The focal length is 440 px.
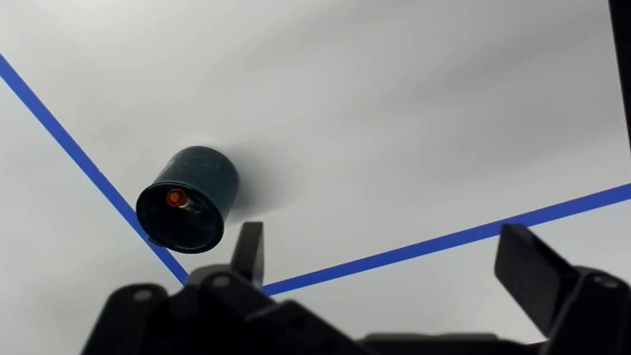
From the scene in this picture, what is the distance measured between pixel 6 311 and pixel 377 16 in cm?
84.8

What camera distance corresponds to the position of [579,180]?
20.62 inches

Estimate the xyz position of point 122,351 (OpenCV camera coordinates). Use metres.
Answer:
(-0.039, 0.035, 0.086)

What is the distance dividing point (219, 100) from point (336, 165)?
16.2 cm

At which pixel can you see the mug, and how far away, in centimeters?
[205,172], 50.2 centimeters

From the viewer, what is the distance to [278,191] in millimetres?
576

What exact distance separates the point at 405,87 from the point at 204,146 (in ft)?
0.833

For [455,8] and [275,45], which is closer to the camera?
[455,8]

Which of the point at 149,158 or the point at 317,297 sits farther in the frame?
the point at 317,297

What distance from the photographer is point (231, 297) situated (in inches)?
4.21

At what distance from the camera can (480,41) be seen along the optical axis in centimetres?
44.9

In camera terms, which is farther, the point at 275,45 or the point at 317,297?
the point at 317,297

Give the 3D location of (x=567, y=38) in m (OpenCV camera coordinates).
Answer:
(0.245, -0.136, 0.441)

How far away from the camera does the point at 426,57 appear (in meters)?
0.462

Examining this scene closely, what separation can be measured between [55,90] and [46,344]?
58.6cm

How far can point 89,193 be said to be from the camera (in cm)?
61.8

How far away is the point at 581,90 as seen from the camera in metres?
0.467

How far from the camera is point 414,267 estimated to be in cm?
62.3
